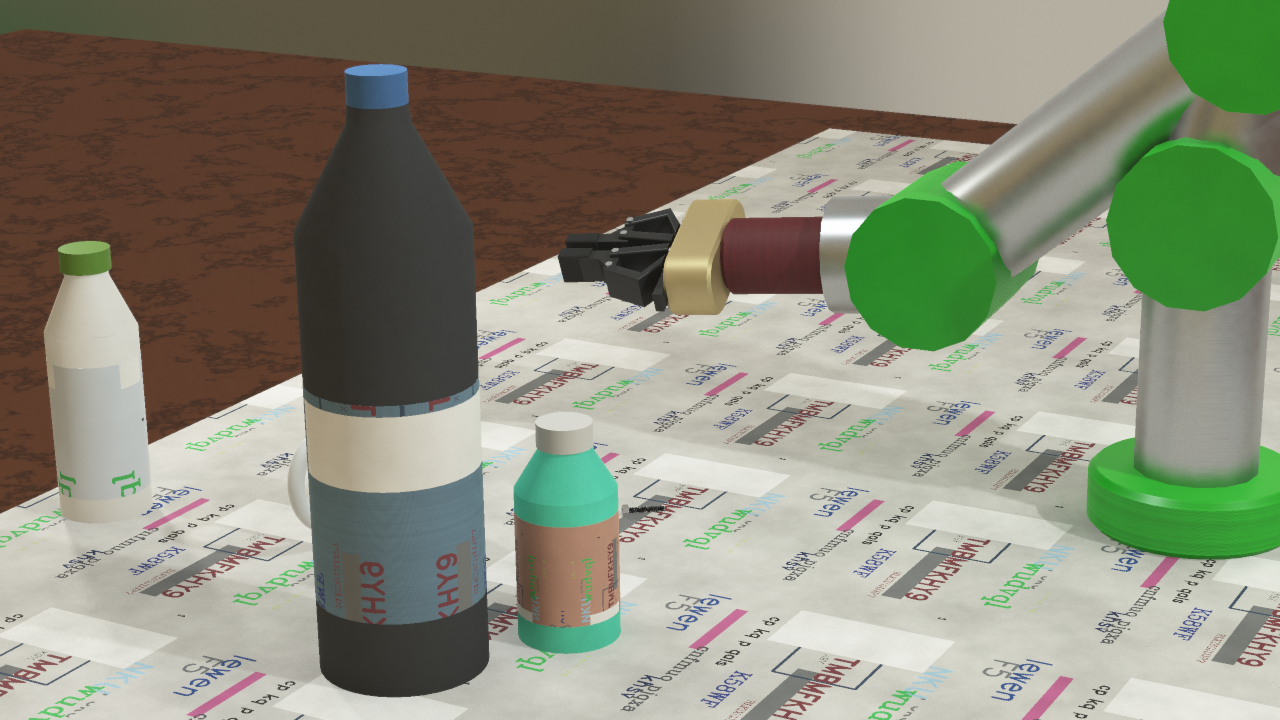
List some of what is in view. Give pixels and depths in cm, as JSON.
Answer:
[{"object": "bolt", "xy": [644, 509], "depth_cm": 144.5}]

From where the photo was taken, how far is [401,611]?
3.937 ft

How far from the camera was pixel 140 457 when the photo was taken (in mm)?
1452

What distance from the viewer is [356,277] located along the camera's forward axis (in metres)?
1.148

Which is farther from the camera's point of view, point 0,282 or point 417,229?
point 0,282

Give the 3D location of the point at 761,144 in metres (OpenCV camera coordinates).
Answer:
(0.289, -0.512, 5.734)

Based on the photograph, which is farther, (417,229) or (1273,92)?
(1273,92)

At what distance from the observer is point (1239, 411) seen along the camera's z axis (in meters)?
1.368

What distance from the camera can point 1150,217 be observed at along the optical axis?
1328 mm

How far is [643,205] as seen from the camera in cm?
519.0

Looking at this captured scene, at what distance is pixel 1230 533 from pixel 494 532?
42.4cm

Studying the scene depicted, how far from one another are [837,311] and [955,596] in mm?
234

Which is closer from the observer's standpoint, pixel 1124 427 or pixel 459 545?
pixel 459 545

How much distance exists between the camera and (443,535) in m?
1.197

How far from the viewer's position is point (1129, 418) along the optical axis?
5.246 ft

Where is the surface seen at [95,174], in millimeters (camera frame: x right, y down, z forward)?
(-1252, -426, 5543)

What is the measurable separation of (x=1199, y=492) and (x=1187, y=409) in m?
0.048

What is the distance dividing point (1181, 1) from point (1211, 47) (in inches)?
1.15
